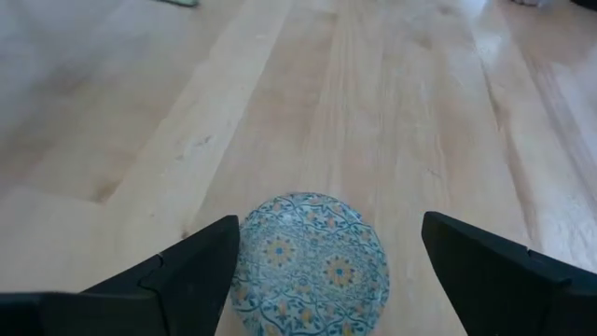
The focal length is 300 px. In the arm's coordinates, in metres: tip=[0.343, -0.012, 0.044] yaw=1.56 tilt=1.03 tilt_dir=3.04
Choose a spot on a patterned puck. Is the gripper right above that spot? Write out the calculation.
Patterned puck: at (310, 264)
Spot straight below the gripper: (323, 236)
Error right in the image ≈ -0.005 m
Error up in the image ≈ -0.011 m
Image right, in the arm's axes = (cos(yaw), sin(yaw)) = (cos(1.56), sin(1.56)) = (0.011, 1.000)
Image up, in the arm's axes = (-sin(yaw), cos(yaw)) = (-1.000, 0.011)
Move = error right × image right + error up × image up = -0.005 × (0.011, 1.000) + (-0.011) × (-1.000, 0.011) = (0.011, -0.005) m
New position = tip + move = (0.343, -0.012) + (0.011, -0.005) = (0.354, -0.017) m
Distance to move = √(0.011² + (-0.005)²) = 0.012 m
Lined up (within 0.02 m)? 0.012 < 0.02, so yes
